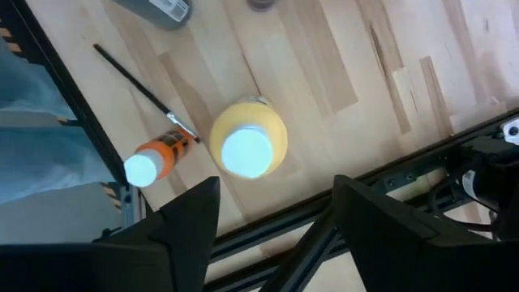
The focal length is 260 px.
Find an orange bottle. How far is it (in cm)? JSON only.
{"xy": [148, 165], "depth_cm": 20.8}
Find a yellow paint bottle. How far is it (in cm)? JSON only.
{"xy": [247, 140], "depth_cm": 13.6}
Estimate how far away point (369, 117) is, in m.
0.295
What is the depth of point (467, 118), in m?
0.294
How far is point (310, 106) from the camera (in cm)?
29.3
